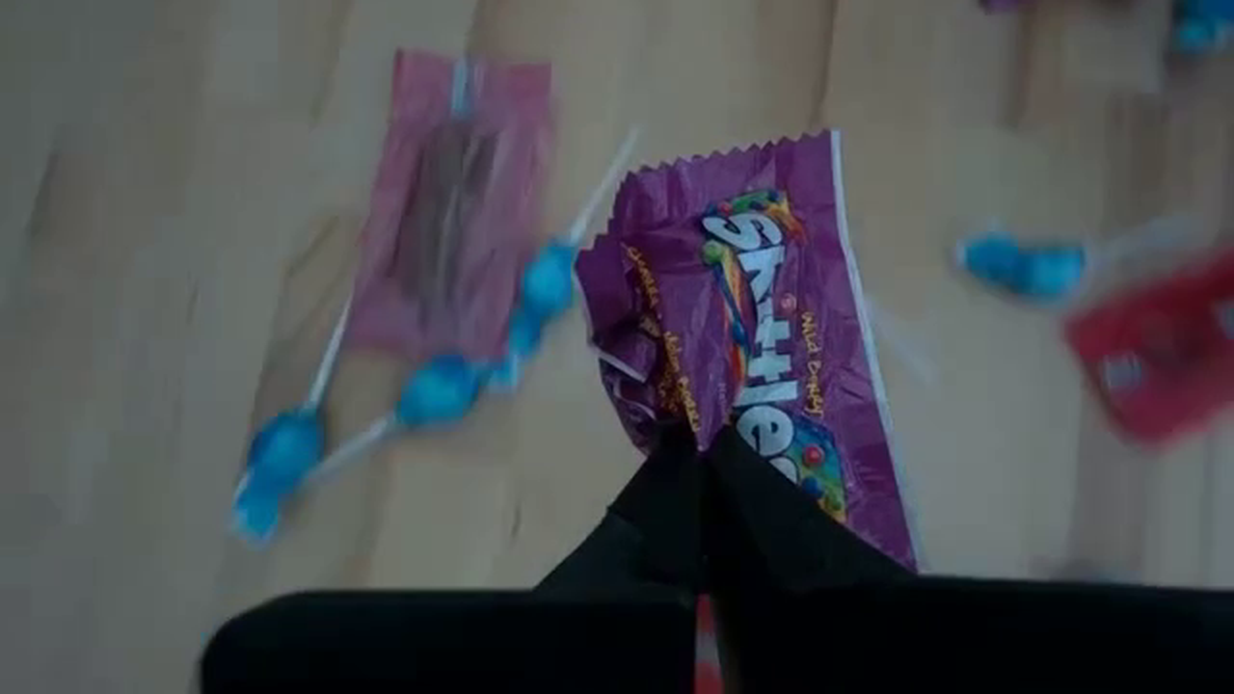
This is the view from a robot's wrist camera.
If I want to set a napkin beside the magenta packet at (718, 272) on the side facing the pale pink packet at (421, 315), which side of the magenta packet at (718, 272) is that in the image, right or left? Left.
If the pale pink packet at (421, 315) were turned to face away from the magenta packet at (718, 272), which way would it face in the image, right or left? Left.
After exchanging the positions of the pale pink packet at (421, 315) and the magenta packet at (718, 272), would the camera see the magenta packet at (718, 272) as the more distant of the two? Yes.
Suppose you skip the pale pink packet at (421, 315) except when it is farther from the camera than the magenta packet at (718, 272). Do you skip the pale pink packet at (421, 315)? No.
